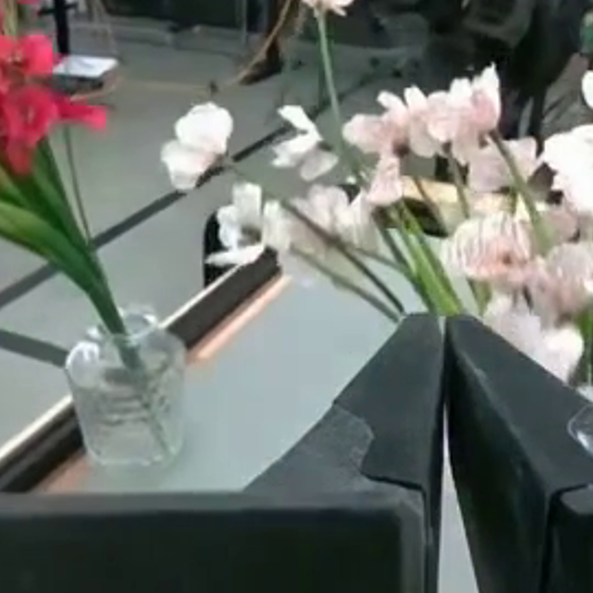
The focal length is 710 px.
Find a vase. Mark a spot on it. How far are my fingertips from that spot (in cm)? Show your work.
Where the fingertips would meet: pixel (441, 351), depth ≈ 11.0 cm
Vase: pixel (121, 363), depth ≈ 43.0 cm
Ahead = object depth − fingertip depth = 43.0 − 11.0 = 32.0 cm
Right of the fingertips ≈ -16.4 cm
Down from the fingertips ≈ 6.4 cm
Distance = √(ahead² + right² + down²) = √(32.0² + (-16.4)² + 6.4²) = 36.5 cm
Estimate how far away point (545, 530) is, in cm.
6.1
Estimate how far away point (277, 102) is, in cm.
428.8
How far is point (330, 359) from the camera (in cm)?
59.1
